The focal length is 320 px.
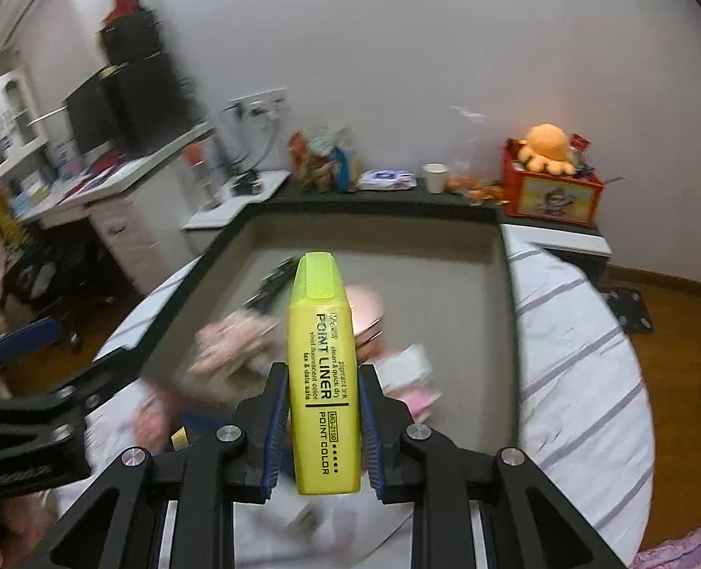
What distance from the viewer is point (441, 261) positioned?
32.0 cm

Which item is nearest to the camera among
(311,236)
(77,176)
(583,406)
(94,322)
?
(583,406)

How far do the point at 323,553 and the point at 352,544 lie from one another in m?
0.019

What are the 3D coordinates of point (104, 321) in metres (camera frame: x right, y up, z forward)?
(-1.358, -0.198, 1.379)

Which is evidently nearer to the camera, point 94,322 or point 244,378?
point 244,378

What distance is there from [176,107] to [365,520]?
1343 mm

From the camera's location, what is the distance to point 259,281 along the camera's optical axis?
0.332 meters

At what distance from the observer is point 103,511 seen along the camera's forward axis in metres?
0.040

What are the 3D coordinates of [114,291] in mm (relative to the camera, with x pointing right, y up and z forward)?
(-1399, -31, 1523)

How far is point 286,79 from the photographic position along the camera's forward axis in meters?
0.977

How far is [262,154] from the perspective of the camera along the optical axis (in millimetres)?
1207

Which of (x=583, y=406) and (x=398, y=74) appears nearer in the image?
(x=583, y=406)

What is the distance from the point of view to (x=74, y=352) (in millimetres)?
1217

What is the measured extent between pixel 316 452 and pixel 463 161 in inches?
42.01

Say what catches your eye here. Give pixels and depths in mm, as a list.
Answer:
- round table [579,380]: 201 mm
- shallow grey tray [482,303]: 273 mm
- yellow highlighter [323,380]: 107 mm

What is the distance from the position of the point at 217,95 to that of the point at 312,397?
4.463 feet

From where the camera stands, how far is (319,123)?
42.52 inches

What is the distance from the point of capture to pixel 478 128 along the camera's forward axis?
0.831 meters
